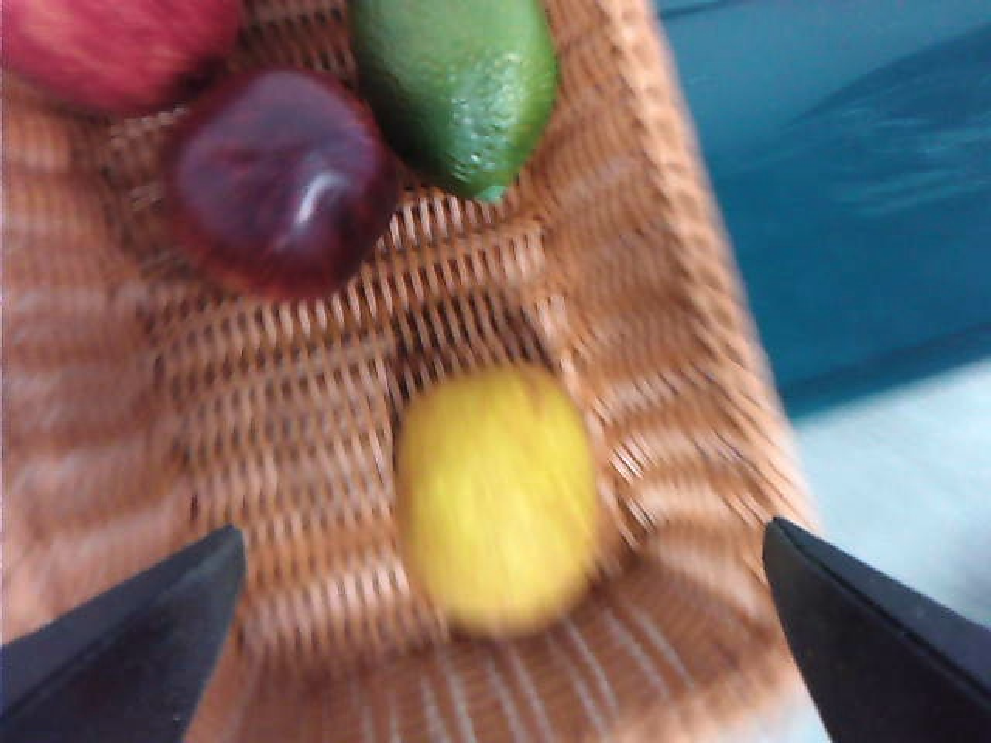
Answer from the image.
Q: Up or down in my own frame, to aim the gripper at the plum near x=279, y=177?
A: up
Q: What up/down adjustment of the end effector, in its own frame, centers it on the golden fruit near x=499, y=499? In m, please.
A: down 0.021 m
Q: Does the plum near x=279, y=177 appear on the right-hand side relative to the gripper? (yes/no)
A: no
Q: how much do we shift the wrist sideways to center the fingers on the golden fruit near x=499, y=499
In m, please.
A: left 0.003 m
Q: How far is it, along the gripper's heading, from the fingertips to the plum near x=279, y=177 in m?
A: 0.066 m
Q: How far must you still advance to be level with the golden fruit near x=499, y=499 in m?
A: 0.049 m
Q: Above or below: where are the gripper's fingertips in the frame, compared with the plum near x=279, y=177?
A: below
